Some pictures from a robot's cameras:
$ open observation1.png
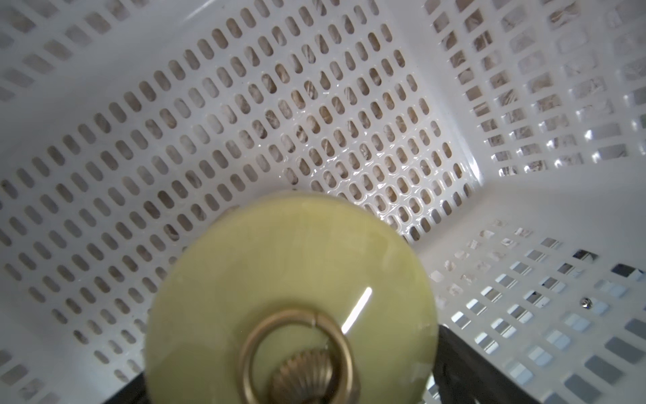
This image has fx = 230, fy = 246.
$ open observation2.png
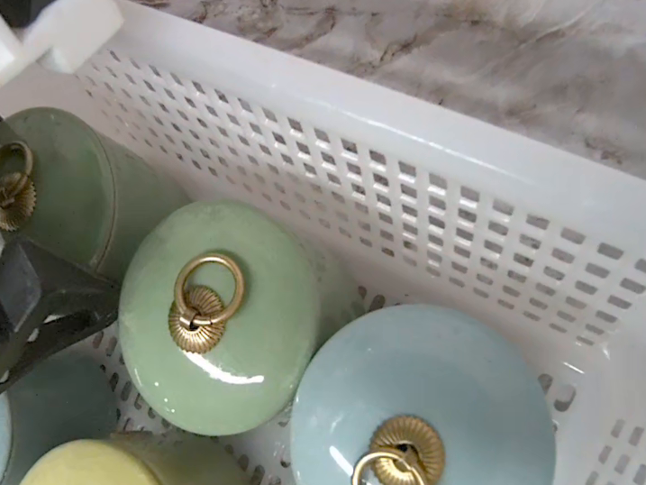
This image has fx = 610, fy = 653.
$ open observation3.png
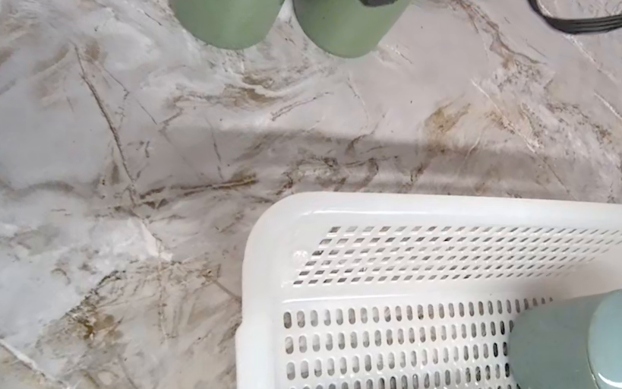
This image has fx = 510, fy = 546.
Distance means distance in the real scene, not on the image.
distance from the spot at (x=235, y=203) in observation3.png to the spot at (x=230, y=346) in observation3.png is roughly 9.0 cm
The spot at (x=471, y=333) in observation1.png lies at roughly 11.7 cm from the camera.
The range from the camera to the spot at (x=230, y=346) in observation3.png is 32.8 cm.
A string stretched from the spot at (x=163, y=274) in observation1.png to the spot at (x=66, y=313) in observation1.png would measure 5.4 cm.
